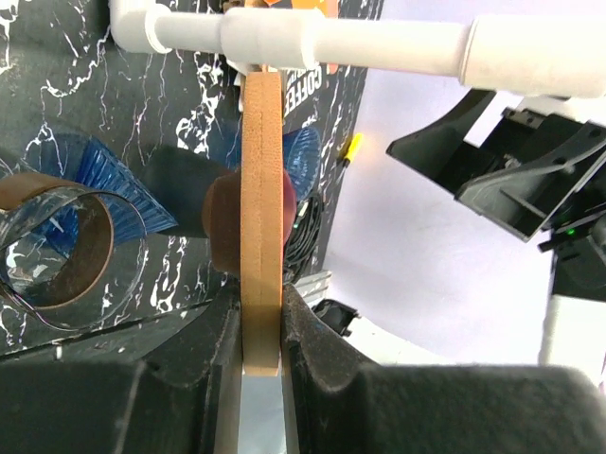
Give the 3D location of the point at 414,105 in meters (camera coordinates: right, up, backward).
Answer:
(0.229, 0.254, -0.877)

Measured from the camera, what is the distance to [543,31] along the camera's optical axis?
0.196m

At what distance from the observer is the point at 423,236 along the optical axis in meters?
0.868

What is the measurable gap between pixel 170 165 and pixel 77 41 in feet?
0.416

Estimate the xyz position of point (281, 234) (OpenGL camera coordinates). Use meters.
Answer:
(-0.006, -0.002, -0.113)

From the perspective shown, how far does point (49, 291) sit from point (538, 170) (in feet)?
1.126

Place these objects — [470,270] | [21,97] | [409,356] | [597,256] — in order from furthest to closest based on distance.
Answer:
1. [470,270]
2. [409,356]
3. [597,256]
4. [21,97]

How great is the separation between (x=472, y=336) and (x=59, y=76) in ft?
2.705

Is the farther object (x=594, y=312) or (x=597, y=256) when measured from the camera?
(x=594, y=312)

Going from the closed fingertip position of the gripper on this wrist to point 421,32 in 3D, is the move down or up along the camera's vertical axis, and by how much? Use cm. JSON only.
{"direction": "up", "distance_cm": 11.9}

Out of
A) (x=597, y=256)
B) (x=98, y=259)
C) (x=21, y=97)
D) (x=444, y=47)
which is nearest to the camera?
(x=444, y=47)

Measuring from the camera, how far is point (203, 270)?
0.506m

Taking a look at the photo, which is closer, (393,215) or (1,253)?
(1,253)

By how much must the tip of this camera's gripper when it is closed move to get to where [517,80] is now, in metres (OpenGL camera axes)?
(0.118, 0.089, -0.056)

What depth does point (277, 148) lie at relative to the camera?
0.116m

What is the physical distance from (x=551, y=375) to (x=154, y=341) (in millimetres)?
478

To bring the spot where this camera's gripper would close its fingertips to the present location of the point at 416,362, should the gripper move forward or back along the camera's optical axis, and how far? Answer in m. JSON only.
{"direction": "back", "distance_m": 0.115}

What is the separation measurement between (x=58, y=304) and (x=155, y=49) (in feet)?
0.644

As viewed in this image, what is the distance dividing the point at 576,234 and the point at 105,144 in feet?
1.451

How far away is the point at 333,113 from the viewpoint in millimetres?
771

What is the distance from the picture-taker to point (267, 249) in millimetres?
112

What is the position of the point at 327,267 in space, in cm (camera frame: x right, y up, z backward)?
(5.3, -9.3, -95.2)

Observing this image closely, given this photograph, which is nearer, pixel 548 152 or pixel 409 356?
pixel 548 152

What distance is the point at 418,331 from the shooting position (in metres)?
0.883

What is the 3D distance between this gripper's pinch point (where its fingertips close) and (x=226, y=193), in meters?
0.033

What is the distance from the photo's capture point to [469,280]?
32.99 inches

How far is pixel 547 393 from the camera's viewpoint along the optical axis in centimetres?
3.3
